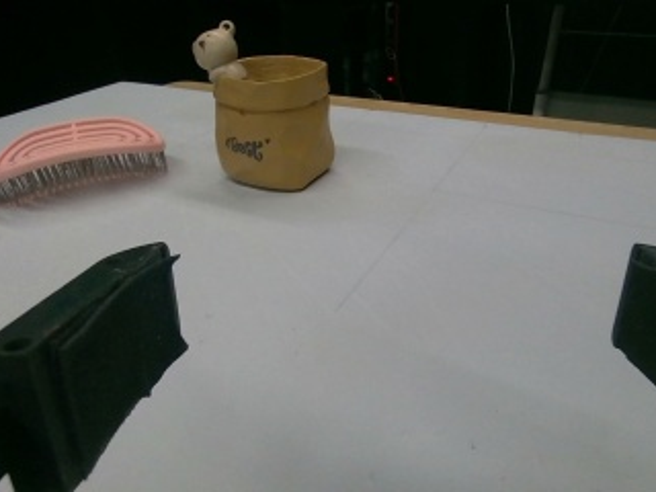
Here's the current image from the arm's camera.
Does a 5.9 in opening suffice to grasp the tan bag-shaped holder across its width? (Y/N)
Y
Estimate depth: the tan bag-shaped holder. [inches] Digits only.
11.2
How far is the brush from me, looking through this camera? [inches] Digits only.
12.3
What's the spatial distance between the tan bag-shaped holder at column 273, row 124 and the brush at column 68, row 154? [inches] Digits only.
6.1
